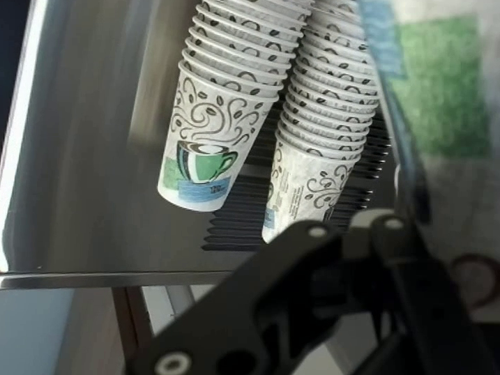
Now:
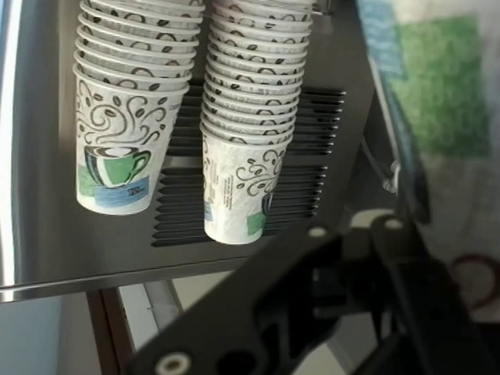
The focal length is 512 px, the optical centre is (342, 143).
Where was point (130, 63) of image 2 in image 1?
[239, 66]
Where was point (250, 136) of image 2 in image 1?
[327, 149]
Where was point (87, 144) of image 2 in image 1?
[181, 139]
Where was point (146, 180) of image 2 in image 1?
[228, 180]
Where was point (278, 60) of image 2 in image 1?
[364, 81]
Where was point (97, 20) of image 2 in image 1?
[214, 23]
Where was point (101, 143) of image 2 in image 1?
[196, 139]
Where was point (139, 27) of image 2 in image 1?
[252, 34]
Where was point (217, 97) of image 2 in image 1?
[301, 108]
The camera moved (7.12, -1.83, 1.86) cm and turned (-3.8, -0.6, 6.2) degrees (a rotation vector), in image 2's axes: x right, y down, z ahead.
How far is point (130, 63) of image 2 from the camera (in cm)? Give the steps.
Match in image 1: (239, 66)
Lens distortion: small
With the camera's turn undone = (239, 66) rotated by (3.8, 0.6, -6.2) degrees = (234, 43)
Parallax in x = 234 - 130 = 104 px
Pixels from centre = 234 - 342 = -108 px
Depth = (focal length * move right - pixels from centre * move ahead) / parallax = (512 * 7.12 - (-108) * 1.86) / 104 = (3645.44 - (-200.88)) / 104 = 3846.32 / 104 = 37.0 cm
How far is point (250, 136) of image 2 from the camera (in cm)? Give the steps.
Match in image 1: (327, 149)
Lens distortion: small
With the camera's turn undone = (327, 149) rotated by (3.8, 0.6, -6.2) degrees = (331, 116)
Parallax in x = 331 - 250 = 81 px
Pixels from centre = 331 - 342 = -11 px
Depth = (focal length * move right - pixels from centre * move ahead) / parallax = (512 * 7.12 - (-11) * 1.86) / 81 = (3645.44 - (-20.46)) / 81 = 3665.9 / 81 = 45.3 cm
